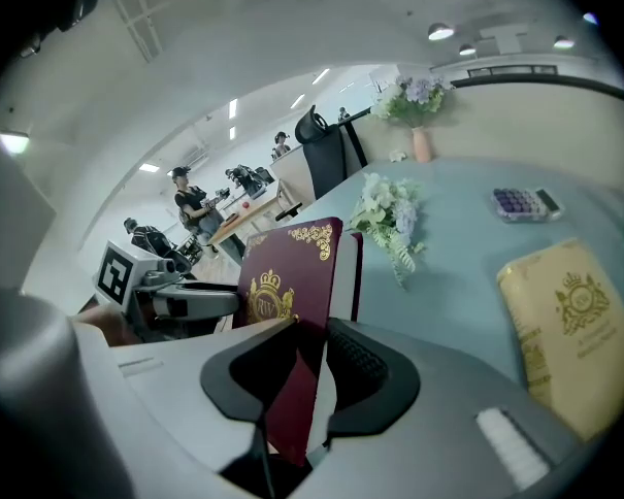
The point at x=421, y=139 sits 40.7 cm from the camera.
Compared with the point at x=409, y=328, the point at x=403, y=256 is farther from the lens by 4.8 cm.
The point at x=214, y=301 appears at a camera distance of 15.3 cm.
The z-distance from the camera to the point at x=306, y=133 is 77.7 cm.
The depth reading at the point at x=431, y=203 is 29.9 cm.
